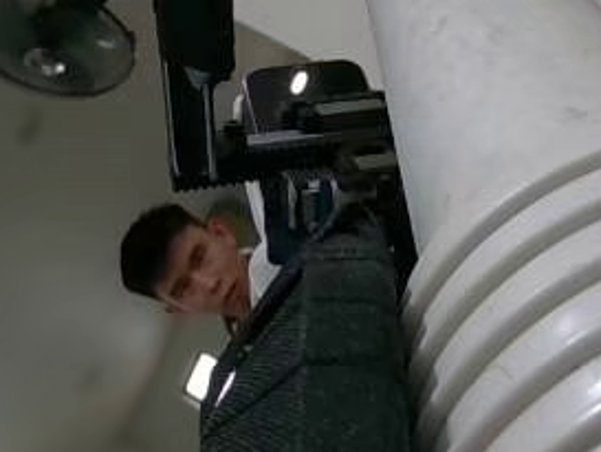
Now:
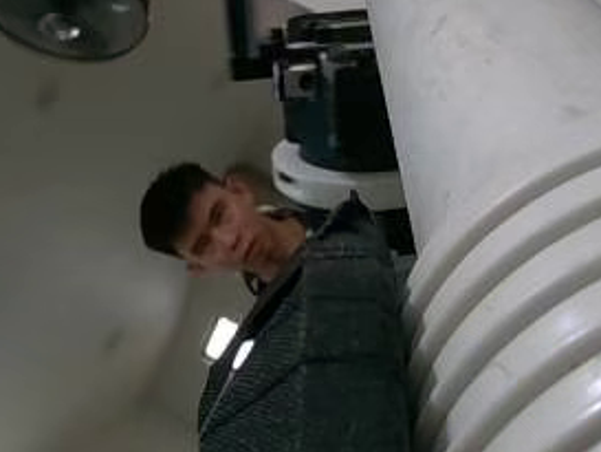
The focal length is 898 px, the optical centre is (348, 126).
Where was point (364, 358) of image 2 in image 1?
on the gripper
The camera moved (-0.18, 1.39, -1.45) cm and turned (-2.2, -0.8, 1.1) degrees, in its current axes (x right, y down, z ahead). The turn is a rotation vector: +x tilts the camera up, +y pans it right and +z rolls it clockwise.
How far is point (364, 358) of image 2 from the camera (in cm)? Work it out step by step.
In image 1: it moves with the camera, so can't triangulate
Depth ≈ 6.9 cm
